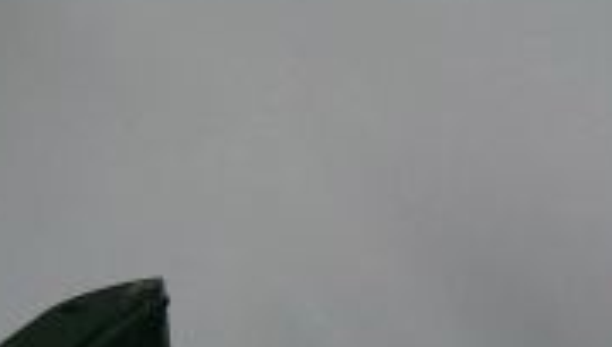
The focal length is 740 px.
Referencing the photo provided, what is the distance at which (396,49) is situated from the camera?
230 mm

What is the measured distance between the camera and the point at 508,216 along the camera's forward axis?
0.178m

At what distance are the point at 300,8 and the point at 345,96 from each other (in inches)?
1.90

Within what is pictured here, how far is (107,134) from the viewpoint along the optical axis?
22.7 cm

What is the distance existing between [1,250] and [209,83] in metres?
0.073

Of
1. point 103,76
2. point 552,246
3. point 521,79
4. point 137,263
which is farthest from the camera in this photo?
point 103,76

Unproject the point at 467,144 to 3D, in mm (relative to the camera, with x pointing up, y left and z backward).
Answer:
(8, -44, -197)

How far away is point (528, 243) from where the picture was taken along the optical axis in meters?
0.170

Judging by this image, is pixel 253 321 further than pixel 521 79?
No

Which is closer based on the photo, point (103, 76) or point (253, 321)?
point (253, 321)

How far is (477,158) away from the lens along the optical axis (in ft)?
0.633

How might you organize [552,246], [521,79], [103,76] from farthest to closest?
1. [103,76]
2. [521,79]
3. [552,246]

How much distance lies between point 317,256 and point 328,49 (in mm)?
81

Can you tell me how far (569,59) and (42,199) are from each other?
0.152 meters

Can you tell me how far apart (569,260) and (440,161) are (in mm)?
46

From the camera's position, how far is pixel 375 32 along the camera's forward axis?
238 mm

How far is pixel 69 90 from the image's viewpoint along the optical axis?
24.4 centimetres

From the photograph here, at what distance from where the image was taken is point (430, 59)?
22.4 centimetres

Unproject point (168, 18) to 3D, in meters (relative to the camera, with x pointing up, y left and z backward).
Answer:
(0.050, 0.043, -0.262)

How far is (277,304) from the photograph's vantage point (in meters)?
0.173

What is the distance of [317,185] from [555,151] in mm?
63

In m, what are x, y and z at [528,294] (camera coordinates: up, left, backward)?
(-0.027, -0.051, -0.161)

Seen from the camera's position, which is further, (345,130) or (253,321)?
(345,130)
